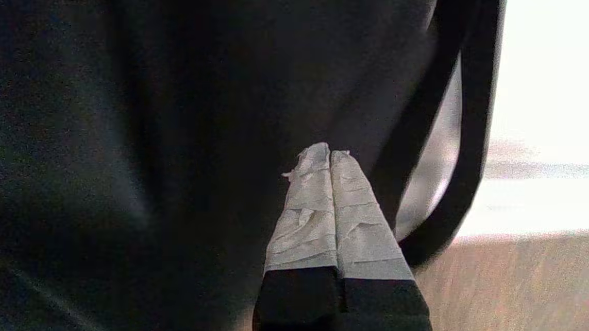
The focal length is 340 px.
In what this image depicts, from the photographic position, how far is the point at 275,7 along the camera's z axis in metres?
0.233

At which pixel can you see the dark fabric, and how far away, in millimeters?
[170, 135], 247 millimeters

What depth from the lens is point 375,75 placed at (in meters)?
0.276

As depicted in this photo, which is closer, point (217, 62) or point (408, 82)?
point (217, 62)

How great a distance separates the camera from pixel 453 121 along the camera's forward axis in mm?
308

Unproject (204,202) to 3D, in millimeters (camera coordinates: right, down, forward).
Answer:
(-73, 30, 270)

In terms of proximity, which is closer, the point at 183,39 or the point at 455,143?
the point at 183,39

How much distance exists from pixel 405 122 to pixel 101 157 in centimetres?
24.9

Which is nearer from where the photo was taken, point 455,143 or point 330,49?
point 330,49

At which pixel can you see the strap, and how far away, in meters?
(474, 135), 0.311 meters

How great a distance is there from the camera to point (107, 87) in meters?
0.224

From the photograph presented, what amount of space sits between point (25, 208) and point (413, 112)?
313mm

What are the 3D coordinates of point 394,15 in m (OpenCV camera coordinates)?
(0.077, -0.116, 0.257)

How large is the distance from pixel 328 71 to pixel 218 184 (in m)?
0.125

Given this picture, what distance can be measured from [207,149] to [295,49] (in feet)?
0.328

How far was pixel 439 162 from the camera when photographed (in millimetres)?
322

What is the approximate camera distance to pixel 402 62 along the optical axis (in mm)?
276

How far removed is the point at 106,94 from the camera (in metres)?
0.225

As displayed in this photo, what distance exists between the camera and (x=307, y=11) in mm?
240
